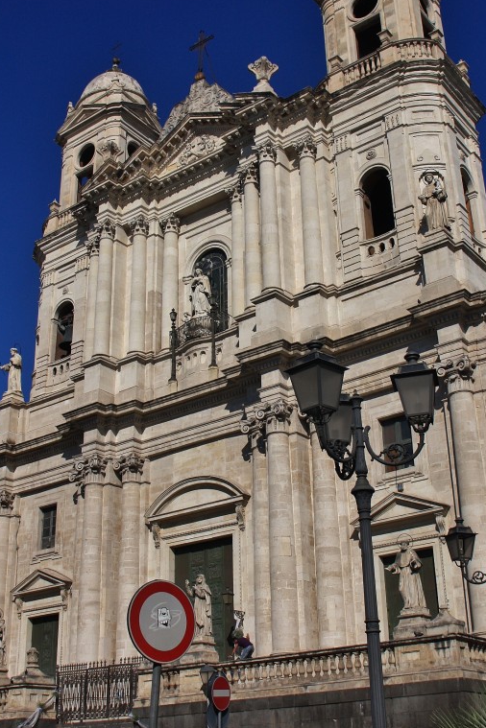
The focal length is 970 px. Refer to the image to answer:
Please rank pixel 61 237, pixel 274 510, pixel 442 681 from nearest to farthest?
pixel 442 681 → pixel 274 510 → pixel 61 237

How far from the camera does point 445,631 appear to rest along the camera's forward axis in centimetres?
1739

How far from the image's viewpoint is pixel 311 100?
28275 millimetres

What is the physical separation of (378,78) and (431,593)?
14.7m

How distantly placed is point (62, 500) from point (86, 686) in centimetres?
759

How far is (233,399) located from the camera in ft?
88.7

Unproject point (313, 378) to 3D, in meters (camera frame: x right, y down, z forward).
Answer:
(0.73, 0.15, 10.00)

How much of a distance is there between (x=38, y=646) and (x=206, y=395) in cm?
927

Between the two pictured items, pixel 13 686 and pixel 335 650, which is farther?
pixel 13 686

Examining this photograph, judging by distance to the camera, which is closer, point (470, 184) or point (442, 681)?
point (442, 681)

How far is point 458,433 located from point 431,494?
1.62 metres

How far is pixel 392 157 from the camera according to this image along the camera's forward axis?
1050 inches

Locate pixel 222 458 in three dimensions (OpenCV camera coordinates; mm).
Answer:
(-571, 2631, 26879)

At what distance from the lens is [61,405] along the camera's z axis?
3205cm

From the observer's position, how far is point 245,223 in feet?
93.0

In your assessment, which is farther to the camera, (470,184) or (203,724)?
(470,184)

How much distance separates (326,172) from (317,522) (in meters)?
10.5

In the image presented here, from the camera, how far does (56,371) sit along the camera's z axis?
108ft

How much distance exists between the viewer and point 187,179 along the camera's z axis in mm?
31814

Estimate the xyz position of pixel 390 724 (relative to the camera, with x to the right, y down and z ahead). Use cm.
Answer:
(257, 629, 1703)

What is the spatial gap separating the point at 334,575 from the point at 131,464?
8.07 metres

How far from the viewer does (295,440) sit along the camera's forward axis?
24.5 metres

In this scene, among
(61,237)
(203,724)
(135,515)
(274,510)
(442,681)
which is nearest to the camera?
(442,681)
